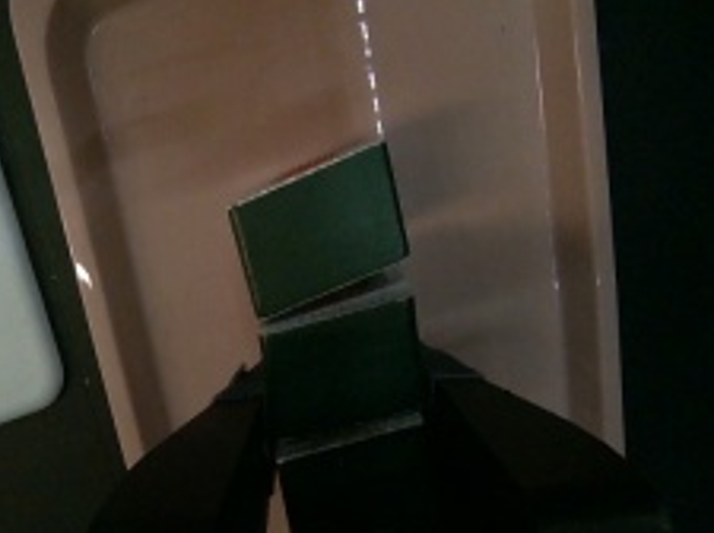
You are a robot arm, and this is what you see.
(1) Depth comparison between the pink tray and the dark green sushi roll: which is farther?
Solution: The pink tray.
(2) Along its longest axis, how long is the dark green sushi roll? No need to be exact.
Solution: ~3 centimetres.
